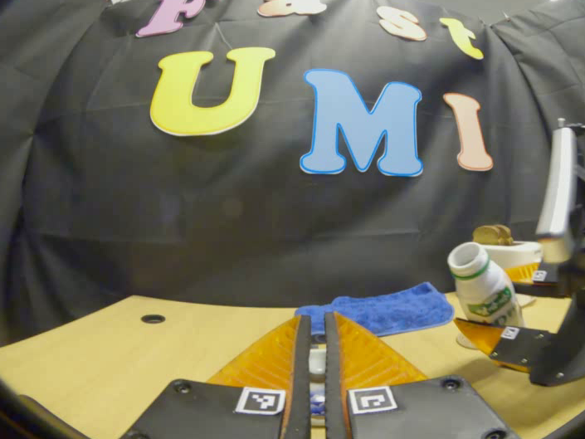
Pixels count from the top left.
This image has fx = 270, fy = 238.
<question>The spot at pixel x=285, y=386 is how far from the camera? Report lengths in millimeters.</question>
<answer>Approx. 76 mm.</answer>
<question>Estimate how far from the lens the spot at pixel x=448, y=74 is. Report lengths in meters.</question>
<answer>Approx. 0.655 m.</answer>
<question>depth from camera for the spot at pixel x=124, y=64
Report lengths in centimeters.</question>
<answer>Approx. 56.3 cm.</answer>
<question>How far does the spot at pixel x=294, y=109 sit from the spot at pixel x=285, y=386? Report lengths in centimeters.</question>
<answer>Approx. 65.7 cm.</answer>
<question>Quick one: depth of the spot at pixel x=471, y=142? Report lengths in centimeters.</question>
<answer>Approx. 66.8 cm.</answer>
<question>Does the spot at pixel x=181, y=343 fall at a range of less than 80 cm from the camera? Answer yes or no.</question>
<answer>Yes.</answer>
